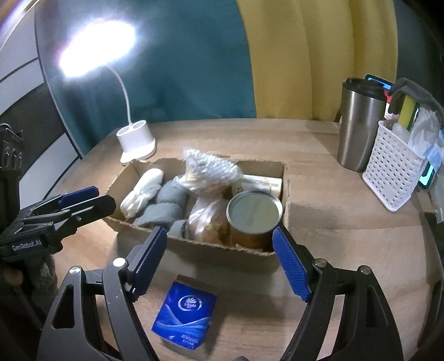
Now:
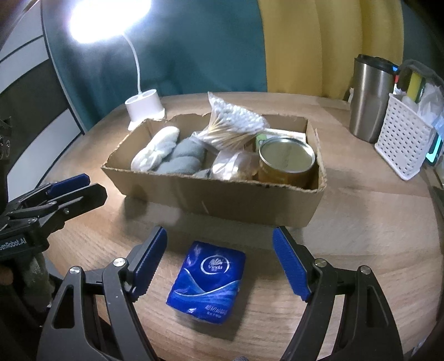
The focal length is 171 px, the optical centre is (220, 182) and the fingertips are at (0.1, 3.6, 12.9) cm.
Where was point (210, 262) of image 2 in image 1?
[186, 301]
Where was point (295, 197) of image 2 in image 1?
[254, 258]
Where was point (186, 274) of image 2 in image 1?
[167, 309]
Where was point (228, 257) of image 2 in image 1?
[201, 297]
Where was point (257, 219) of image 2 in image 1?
[228, 265]
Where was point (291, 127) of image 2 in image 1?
[268, 173]
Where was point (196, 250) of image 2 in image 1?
[175, 289]
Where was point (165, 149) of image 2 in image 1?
[151, 191]
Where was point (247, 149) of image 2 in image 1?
[225, 195]
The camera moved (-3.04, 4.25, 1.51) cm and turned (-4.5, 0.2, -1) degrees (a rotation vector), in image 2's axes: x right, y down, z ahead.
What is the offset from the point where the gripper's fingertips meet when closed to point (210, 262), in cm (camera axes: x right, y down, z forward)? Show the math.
Match in image 1: (186, 301)
Lens distortion: too large to triangulate
Depth by eye ≈ 14.4 cm
Right of the camera ≈ -0.9 cm
Down from the camera ≈ 7.4 cm
Offset = (right, down, depth) - fingertips = (-0.9, 7.4, 14.4) - (0.1, 3.6, 12.9) = (-1.0, 3.8, 1.5) cm
Would closing now pinch that exact spot? no
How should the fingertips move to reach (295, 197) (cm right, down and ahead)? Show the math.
Match in image 1: (254, 258)
Lens distortion: too large to triangulate
Depth by eye ≈ 12.4 cm
Right of the camera ≈ 5.9 cm
Down from the camera ≈ 1.2 cm
Offset = (right, down, depth) - fingertips = (5.9, 1.2, 12.4) - (0.1, 3.6, 12.9) = (5.8, -2.4, -0.5) cm
Would closing now pinch that exact spot? no
